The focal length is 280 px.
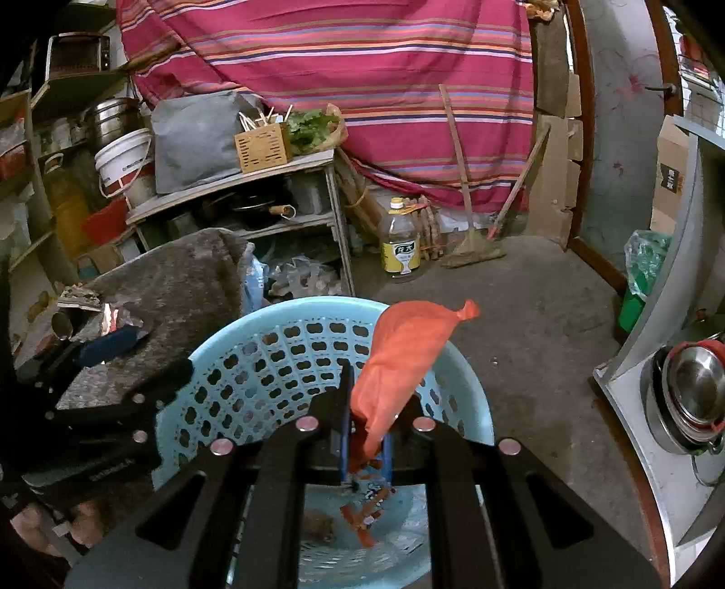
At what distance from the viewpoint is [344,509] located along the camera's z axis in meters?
0.261

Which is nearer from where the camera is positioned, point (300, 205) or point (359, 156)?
point (300, 205)

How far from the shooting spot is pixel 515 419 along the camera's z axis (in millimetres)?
620

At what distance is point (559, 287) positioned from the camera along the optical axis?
993 millimetres

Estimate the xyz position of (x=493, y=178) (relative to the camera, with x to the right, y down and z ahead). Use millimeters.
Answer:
(637, -585, 1178)

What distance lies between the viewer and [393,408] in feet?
0.277

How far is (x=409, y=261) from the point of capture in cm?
109.1

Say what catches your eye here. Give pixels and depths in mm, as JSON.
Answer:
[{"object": "orange plastic bag", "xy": [403, 363], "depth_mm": 92}]

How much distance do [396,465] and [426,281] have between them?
3.566 ft

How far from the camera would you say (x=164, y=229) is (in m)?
0.865

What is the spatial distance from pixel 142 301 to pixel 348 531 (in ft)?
1.390

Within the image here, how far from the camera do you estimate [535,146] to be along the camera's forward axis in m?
1.059

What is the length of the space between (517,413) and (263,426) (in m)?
0.658

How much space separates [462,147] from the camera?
1.075 meters

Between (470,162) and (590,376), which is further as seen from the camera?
(470,162)

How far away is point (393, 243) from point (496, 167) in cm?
68.3

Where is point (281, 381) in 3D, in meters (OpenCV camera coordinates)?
(-0.092, 0.094, 0.295)

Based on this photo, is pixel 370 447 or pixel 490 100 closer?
pixel 370 447
